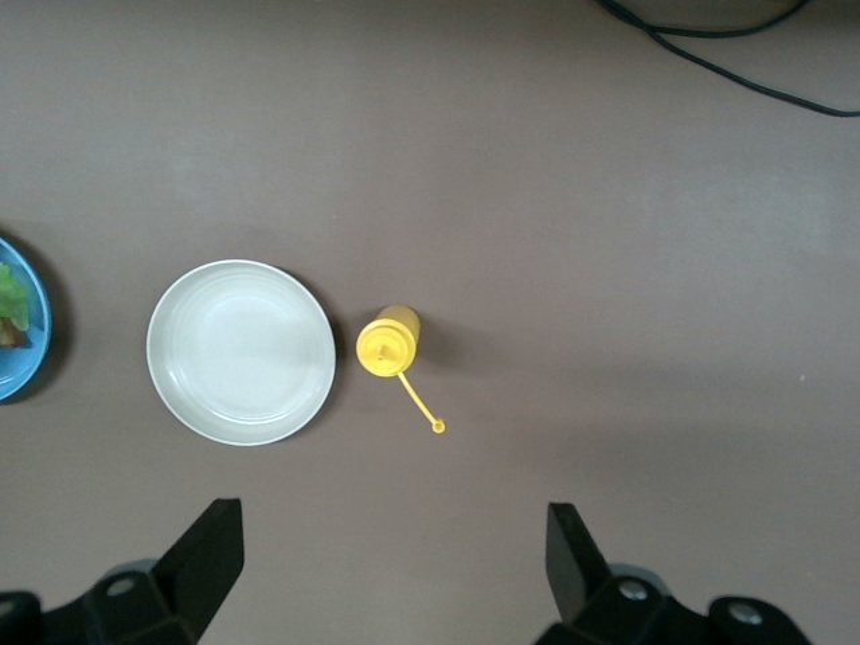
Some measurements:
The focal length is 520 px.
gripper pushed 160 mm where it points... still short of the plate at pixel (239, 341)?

yes

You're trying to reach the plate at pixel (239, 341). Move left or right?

left

